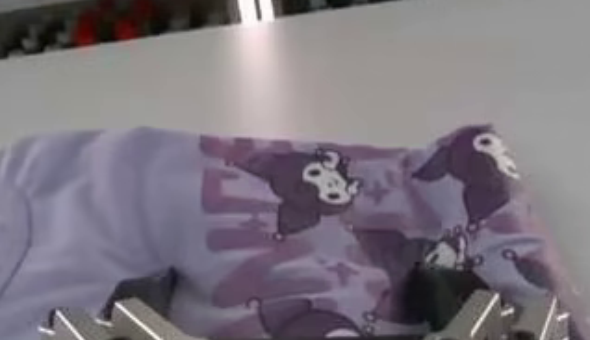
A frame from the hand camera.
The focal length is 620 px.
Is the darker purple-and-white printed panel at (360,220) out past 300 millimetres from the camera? no
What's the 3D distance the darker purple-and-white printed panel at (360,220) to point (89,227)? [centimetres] around 10.5 centimetres
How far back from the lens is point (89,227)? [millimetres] around 239 millimetres
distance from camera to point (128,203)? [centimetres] around 24.3 centimetres
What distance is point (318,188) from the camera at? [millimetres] around 241 millimetres
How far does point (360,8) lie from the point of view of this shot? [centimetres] around 46.8 centimetres
